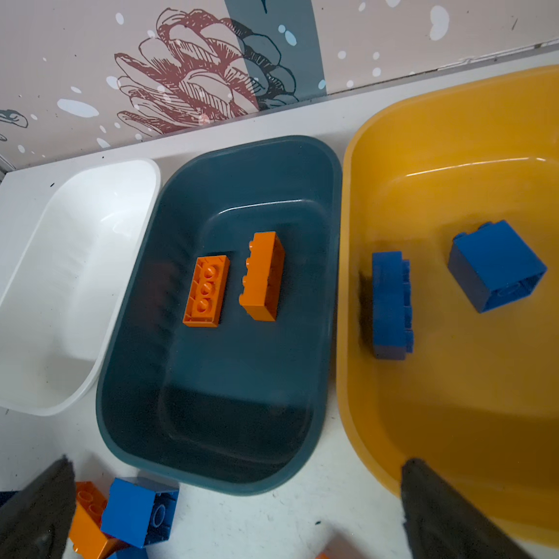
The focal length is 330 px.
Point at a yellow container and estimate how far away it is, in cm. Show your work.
Location: (547, 398)
Opposite edges: (521, 72), (521, 536)
Span in pixels = 536 - 72 = 464 px
Physical span ≈ 24.5 cm
Depth = focal length * physical span / span in pixels = 330 * 24.5 / 464 = 17.4 cm
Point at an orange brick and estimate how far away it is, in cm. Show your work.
Location: (267, 252)
Opposite edges: (256, 319), (268, 232)
Span in pixels = sqrt((268 - 256)^2 + (319 - 232)^2) = 88 px
Physical span ≈ 6.9 cm
Depth = focal length * physical span / span in pixels = 330 * 6.9 / 88 = 25.9 cm
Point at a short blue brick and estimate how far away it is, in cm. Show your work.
Location: (140, 508)
Opposite edges: (108, 503), (172, 521)
Span in pixels = sqrt((172 - 108)^2 + (521 - 503)^2) = 66 px
Physical span ≈ 4.8 cm
Depth = focal length * physical span / span in pixels = 330 * 4.8 / 66 = 24.0 cm
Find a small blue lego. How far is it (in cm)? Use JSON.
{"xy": [498, 269], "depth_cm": 19.5}
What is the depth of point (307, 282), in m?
0.275
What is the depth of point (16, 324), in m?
0.343
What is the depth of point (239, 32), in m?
0.367
